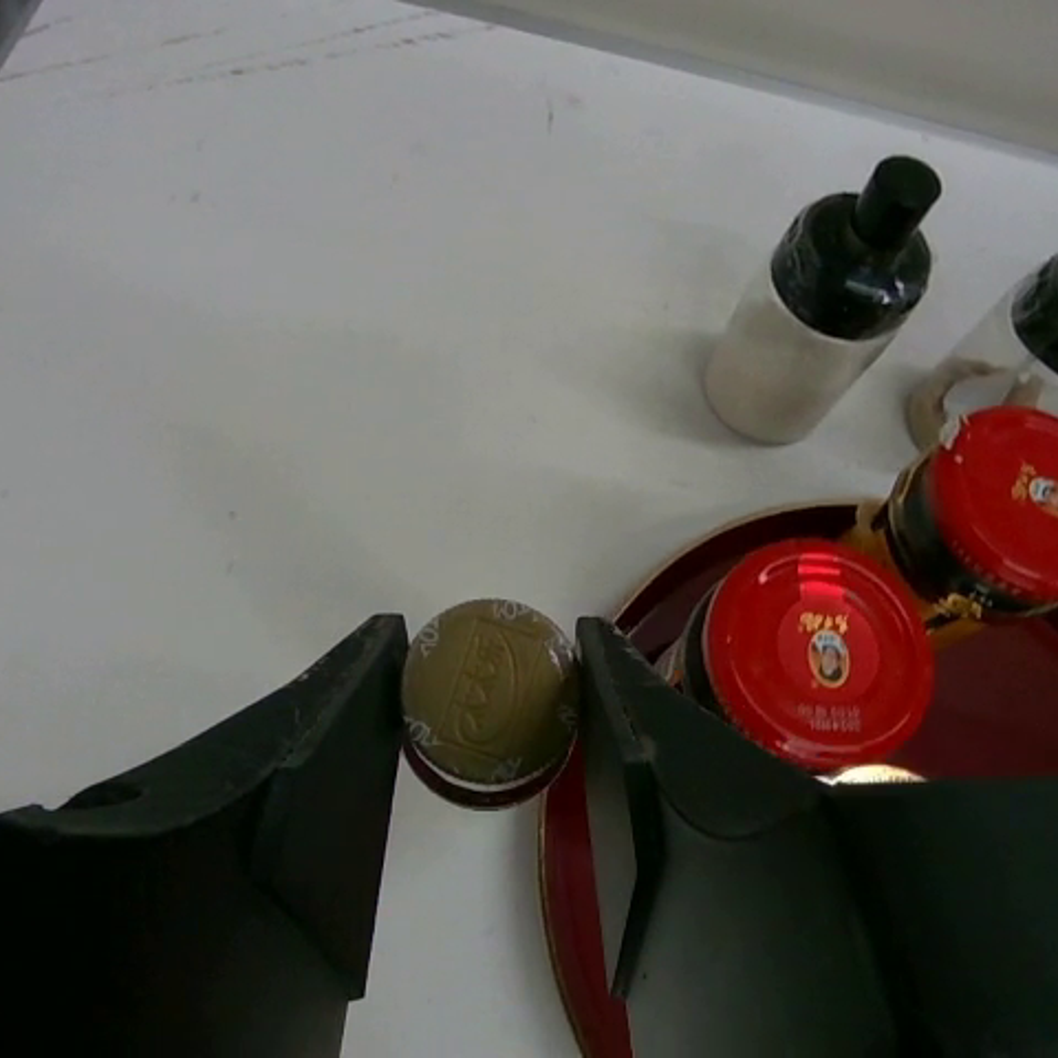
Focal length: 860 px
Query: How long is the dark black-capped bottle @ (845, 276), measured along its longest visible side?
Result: approx. 14.1 cm
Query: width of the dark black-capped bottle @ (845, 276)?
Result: approx. 5.8 cm
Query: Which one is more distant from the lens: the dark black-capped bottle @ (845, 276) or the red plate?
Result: the red plate
